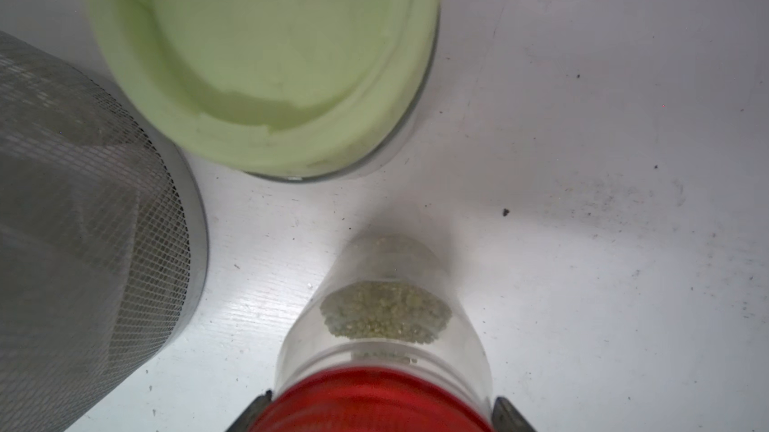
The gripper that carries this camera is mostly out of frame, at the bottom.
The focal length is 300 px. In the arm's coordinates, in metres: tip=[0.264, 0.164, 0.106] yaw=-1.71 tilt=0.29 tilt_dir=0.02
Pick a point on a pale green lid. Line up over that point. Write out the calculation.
Pale green lid: pixel (274, 68)
Spot straight below the gripper: (390, 297)
Gap right in the picture: about -0.027 m
Gap up in the picture: about 0.092 m
Picture right, in the arm's axes = (cos(yaw), sin(yaw)) = (cos(-1.71), sin(-1.71)) = (-0.139, -0.990)
Picture up, in the arm's axes = (-sin(yaw), cos(yaw)) = (0.990, -0.139)
Move = gap right * picture right + gap up * picture up = -0.027 * (-0.139, -0.990) + 0.092 * (0.990, -0.139) = (0.095, 0.014) m
Target = tip + move = (0.264, 0.164) + (0.095, 0.014) = (0.359, 0.178) m
Length of the move = sqrt(0.095^2 + 0.014^2) = 0.096 m
Lined up before the move (within 0.02 m)? 0.096 >= 0.02, so no
